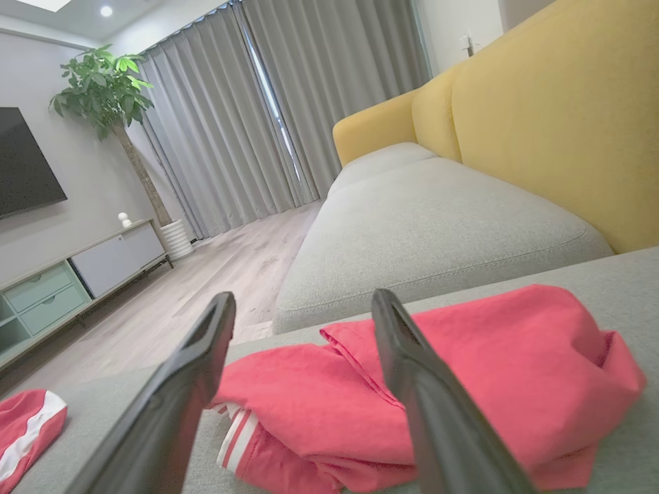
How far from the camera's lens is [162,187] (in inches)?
144.29

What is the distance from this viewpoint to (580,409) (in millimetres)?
164

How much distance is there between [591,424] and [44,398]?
56.9 centimetres

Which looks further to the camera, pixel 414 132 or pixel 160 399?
pixel 414 132

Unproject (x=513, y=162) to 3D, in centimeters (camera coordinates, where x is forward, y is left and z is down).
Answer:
(89.1, -45.4, -20.6)

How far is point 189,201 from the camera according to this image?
3935 millimetres

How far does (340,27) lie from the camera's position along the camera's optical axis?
128.18 inches

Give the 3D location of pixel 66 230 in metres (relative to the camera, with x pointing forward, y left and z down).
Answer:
(2.421, 2.019, -0.132)

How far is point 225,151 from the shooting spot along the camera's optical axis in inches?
146.47

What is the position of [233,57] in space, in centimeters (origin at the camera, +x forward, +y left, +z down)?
(342.3, 96.6, -189.0)

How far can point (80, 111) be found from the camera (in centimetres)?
281.5

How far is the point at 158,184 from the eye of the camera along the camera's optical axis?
362.2 cm

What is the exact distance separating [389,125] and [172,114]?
243.2cm

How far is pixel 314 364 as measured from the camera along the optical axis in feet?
0.824

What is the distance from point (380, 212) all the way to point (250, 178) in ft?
10.414

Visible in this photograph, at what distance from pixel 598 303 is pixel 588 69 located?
40.3 centimetres

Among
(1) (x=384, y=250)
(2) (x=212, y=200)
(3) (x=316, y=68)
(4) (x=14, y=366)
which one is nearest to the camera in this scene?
(1) (x=384, y=250)

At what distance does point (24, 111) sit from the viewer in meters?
2.374

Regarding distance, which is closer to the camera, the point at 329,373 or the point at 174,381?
the point at 174,381

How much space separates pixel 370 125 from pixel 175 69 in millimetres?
2277

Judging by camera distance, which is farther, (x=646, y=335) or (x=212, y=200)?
(x=212, y=200)

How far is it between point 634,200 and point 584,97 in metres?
0.175

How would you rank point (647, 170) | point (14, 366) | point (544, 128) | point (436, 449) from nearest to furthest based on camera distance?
1. point (436, 449)
2. point (647, 170)
3. point (544, 128)
4. point (14, 366)
